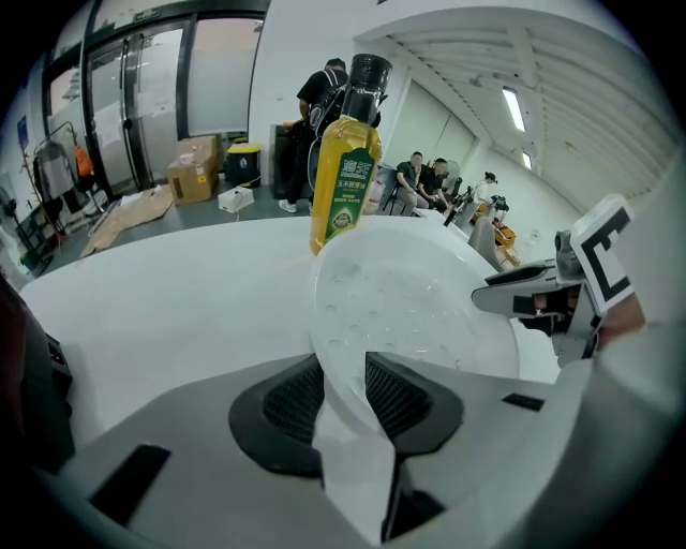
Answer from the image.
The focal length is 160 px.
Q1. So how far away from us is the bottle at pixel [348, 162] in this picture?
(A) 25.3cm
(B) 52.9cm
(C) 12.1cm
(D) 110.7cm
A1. (C)

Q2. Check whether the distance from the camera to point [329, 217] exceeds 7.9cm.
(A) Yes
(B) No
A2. (A)

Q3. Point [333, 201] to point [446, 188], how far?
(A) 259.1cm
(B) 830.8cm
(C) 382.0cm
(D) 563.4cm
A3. (D)

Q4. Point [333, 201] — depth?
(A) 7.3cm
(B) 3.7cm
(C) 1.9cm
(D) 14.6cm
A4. (D)

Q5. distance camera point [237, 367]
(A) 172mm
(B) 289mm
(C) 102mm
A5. (C)

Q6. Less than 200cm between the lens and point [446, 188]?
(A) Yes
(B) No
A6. (B)

